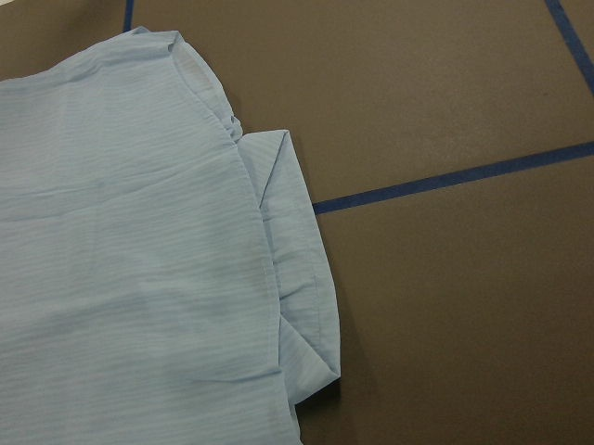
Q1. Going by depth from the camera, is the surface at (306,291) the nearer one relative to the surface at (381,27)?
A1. Yes.

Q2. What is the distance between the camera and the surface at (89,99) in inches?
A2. The surface at (89,99) sits about 18 in away.

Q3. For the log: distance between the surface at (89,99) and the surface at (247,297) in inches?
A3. I get 11 in.

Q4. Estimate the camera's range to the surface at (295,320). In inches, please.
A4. I'd estimate 11 in.

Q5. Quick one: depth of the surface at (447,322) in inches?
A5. Close to 11 in.

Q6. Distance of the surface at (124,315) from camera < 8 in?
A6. No.

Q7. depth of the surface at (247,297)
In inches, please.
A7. 12 in, roughly.

